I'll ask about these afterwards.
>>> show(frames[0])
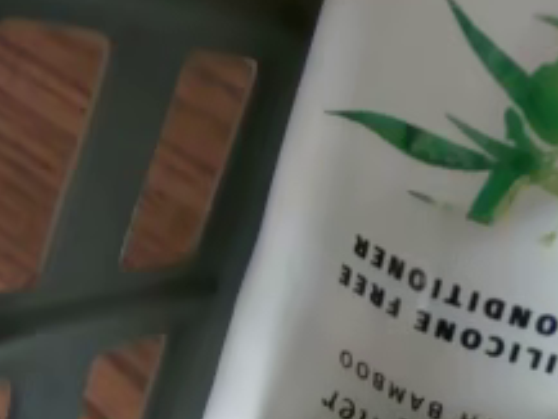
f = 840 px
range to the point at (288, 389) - 8.8 cm.
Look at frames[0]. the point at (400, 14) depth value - 7.5 cm.
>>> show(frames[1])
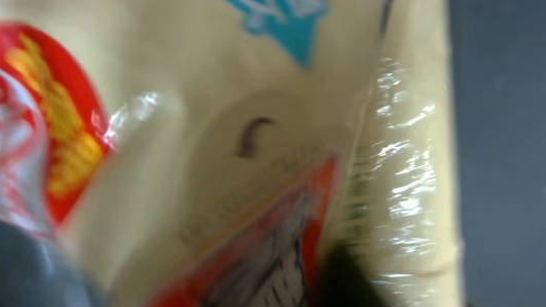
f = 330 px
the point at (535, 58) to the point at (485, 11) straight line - 2.7 cm.
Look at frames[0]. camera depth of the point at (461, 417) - 7.8 cm.
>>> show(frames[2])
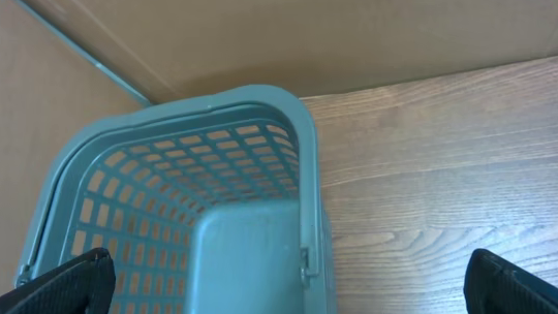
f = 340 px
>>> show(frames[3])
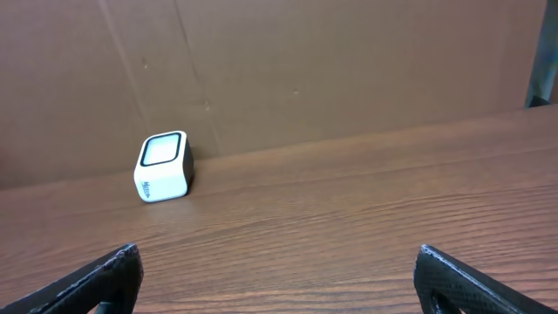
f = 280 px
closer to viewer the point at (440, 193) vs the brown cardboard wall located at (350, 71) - The point at (440, 193).
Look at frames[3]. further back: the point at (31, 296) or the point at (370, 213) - The point at (370, 213).
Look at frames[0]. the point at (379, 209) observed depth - 7.8 cm.
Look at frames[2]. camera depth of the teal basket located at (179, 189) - 50.5 cm.
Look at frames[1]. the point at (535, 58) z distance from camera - 12.9 cm.
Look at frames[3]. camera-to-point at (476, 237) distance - 31.3 cm.
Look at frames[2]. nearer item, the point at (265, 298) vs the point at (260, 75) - The point at (265, 298).
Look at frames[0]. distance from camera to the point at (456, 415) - 7.8 cm.
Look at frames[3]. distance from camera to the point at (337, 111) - 60.7 cm.
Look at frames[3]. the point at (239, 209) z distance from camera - 44.6 cm.
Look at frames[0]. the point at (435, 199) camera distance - 7.4 cm.
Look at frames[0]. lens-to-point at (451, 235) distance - 7.4 cm.
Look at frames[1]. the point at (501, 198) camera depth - 14.5 cm.
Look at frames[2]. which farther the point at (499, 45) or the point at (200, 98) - The point at (499, 45).
